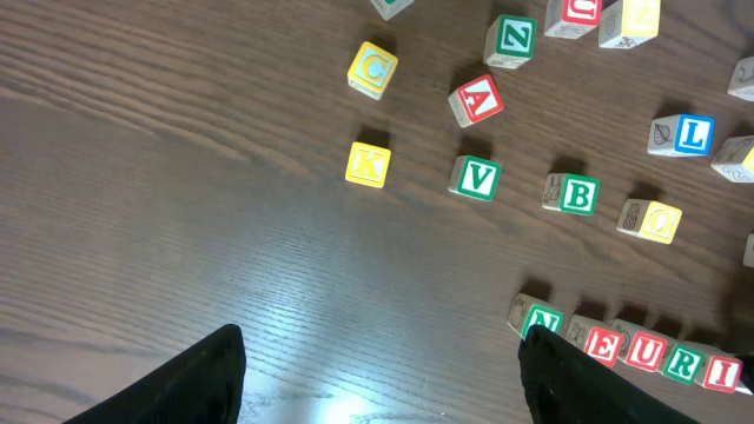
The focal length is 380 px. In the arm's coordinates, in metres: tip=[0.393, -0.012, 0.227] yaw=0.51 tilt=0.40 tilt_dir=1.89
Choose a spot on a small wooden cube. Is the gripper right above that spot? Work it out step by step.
Small wooden cube: at (511, 33)
Where the gripper would land: (357, 233)
Error right in the picture ≈ 0.116 m
Error up in the picture ≈ 0.158 m
Picture right, in the arm's axes = (cos(yaw), sin(yaw)) = (cos(0.51), sin(0.51)) = (0.873, 0.488)
Picture up, in the arm's axes = (-sin(yaw), cos(yaw)) = (-0.488, 0.873)
Move = error right × picture right + error up × picture up = 0.116 × (0.873, 0.488) + 0.158 × (-0.488, 0.873) = (0.024, 0.195) m
Goal = tip + move = (0.393, -0.012) + (0.024, 0.195) = (0.417, 0.183) m
Distance to move = √(0.024² + 0.195²) = 0.196 m
Lined up (within 0.02 m)? 0.196 ≥ 0.02, so no
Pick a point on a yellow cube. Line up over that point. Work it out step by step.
Yellow cube: at (375, 64)
Where the gripper would land: (357, 233)
Error right in the picture ≈ 0.012 m
Error up in the picture ≈ 0.132 m
Picture right, in the arm's axes = (cos(yaw), sin(yaw)) = (cos(0.51), sin(0.51)) = (0.873, 0.488)
Picture up, in the arm's axes = (-sin(yaw), cos(yaw)) = (-0.488, 0.873)
Move = error right × picture right + error up × picture up = 0.012 × (0.873, 0.488) + 0.132 × (-0.488, 0.873) = (-0.054, 0.121) m
Goal = tip + move = (0.393, -0.012) + (-0.054, 0.121) = (0.339, 0.109) m
Distance to move = √((-0.054)² + 0.121²) = 0.133 m
Lined up to begin with (within 0.02 m)? 0.133 ≥ 0.02, so no
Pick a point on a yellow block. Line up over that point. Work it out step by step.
Yellow block: at (370, 157)
Where the gripper would land: (357, 233)
Error right in the picture ≈ 0.009 m
Error up in the picture ≈ 0.063 m
Picture right, in the arm's axes = (cos(yaw), sin(yaw)) = (cos(0.51), sin(0.51)) = (0.873, 0.488)
Picture up, in the arm's axes = (-sin(yaw), cos(yaw)) = (-0.488, 0.873)
Move = error right × picture right + error up × picture up = 0.009 × (0.873, 0.488) + 0.063 × (-0.488, 0.873) = (-0.023, 0.059) m
Goal = tip + move = (0.393, -0.012) + (-0.023, 0.059) = (0.370, 0.047) m
Distance to move = √((-0.023)² + 0.059²) = 0.063 m
Lined up to begin with (within 0.02 m)? 0.063 ≥ 0.02, so no
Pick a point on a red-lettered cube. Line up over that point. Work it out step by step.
Red-lettered cube: at (475, 100)
Where the gripper would land: (357, 233)
Error right in the picture ≈ 0.090 m
Error up in the picture ≈ 0.107 m
Picture right, in the arm's axes = (cos(yaw), sin(yaw)) = (cos(0.51), sin(0.51)) = (0.873, 0.488)
Picture up, in the arm's axes = (-sin(yaw), cos(yaw)) = (-0.488, 0.873)
Move = error right × picture right + error up × picture up = 0.090 × (0.873, 0.488) + 0.107 × (-0.488, 0.873) = (0.026, 0.137) m
Goal = tip + move = (0.393, -0.012) + (0.026, 0.137) = (0.419, 0.125) m
Distance to move = √(0.026² + 0.137²) = 0.139 m
Lined up to begin with (within 0.02 m)? 0.139 ≥ 0.02, so no
